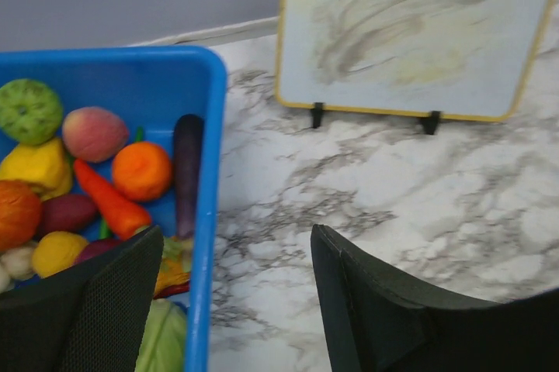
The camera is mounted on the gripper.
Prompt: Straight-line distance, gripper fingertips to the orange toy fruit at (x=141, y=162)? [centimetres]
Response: 28.0 cm.

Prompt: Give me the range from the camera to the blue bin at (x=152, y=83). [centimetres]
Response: 39.5 cm.

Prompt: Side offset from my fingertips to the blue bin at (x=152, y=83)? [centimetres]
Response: 10.9 cm to the left.

